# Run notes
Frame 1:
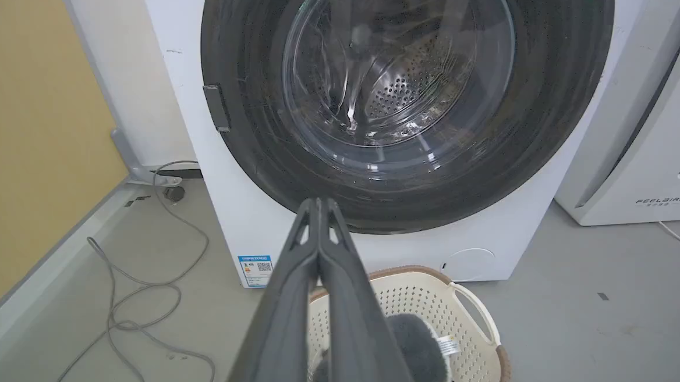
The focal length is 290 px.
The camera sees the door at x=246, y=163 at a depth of 412 millimetres.
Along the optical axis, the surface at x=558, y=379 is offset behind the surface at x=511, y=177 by 79 millimetres.
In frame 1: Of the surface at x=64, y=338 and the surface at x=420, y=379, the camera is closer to the surface at x=420, y=379.
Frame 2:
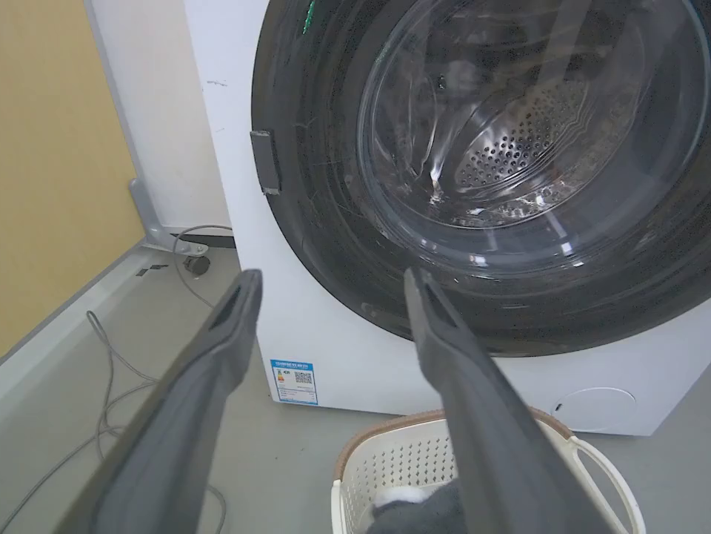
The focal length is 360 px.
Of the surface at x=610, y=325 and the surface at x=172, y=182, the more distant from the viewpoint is the surface at x=172, y=182.
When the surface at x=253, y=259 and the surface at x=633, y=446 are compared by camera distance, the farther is the surface at x=633, y=446.
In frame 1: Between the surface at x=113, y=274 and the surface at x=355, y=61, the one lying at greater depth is the surface at x=113, y=274.
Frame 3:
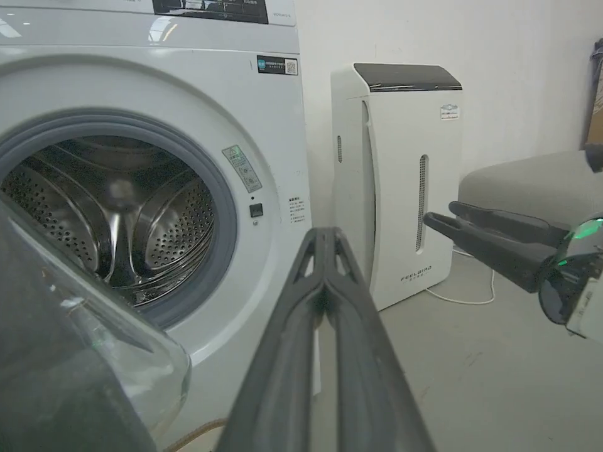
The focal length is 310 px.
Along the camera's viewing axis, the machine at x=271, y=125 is 480 millimetres out.
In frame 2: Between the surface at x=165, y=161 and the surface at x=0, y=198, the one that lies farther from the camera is the surface at x=165, y=161.
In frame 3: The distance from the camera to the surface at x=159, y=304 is 520 millimetres.
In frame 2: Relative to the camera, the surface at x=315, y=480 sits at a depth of 548 millimetres.
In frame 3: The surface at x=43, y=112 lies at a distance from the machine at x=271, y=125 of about 280 millimetres.
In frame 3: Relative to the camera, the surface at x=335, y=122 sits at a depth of 906 millimetres.
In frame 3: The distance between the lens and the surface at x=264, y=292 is 561 millimetres.
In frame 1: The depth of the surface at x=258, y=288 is 682 millimetres.
